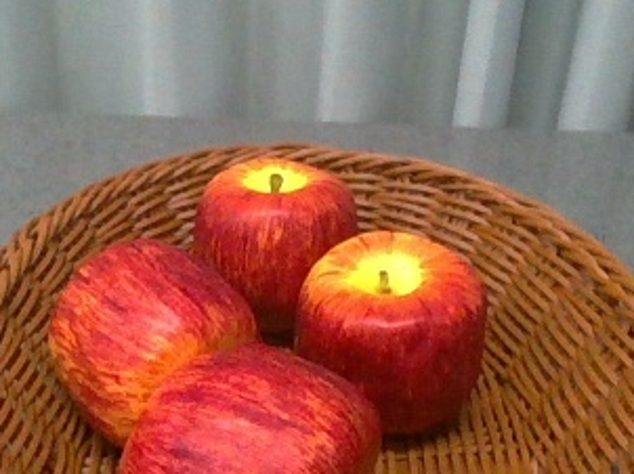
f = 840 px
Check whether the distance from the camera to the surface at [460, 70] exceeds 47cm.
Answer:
yes
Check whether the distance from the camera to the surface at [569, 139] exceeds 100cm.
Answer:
no
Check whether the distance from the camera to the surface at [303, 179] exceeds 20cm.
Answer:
yes
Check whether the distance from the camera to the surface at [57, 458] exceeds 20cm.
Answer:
yes
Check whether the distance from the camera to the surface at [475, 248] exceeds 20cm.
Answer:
yes
